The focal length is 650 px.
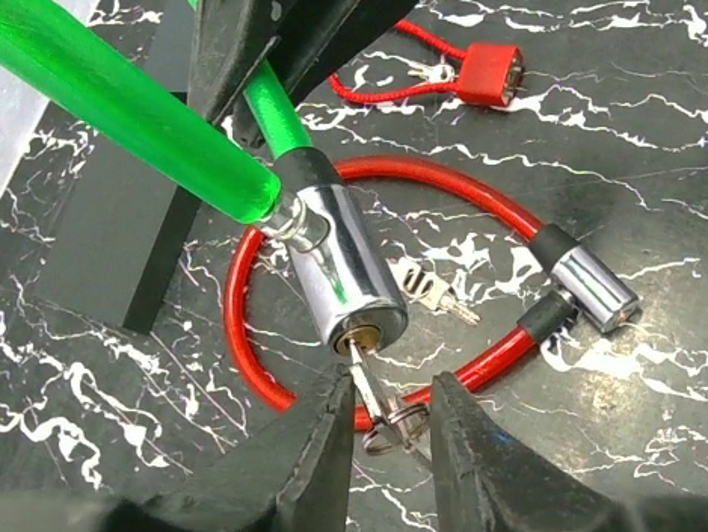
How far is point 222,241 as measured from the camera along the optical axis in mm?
460

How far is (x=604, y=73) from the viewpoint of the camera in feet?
1.22

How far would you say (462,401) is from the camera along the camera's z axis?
11.8 centimetres

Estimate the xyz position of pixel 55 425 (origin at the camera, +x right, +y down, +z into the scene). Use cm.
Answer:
(-21.4, 11.5, 47.7)

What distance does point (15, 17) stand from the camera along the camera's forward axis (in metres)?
0.10

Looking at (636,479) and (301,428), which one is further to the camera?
(636,479)

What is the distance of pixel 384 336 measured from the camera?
0.15 metres

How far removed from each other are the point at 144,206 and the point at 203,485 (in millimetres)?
411

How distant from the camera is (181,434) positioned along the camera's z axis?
424 millimetres

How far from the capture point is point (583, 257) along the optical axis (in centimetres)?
32.0

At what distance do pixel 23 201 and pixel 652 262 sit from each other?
19.77 inches

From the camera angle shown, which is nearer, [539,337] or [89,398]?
[539,337]

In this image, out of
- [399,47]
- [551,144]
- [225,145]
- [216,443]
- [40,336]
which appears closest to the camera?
[225,145]

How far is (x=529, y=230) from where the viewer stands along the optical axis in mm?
349

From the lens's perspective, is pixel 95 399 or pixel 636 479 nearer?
pixel 636 479

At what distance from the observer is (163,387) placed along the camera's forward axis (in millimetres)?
442

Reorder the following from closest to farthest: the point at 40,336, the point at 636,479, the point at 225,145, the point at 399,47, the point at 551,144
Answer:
1. the point at 225,145
2. the point at 636,479
3. the point at 551,144
4. the point at 399,47
5. the point at 40,336

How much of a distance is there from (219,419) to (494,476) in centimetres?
35.5

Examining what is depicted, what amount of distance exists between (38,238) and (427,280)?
34.7 cm

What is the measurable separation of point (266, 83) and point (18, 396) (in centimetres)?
40.8

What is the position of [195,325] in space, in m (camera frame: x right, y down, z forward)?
(-0.106, 0.041, 0.447)

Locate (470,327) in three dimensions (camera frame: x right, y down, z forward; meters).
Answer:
(0.065, 0.034, 0.359)

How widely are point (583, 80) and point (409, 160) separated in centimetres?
11.1
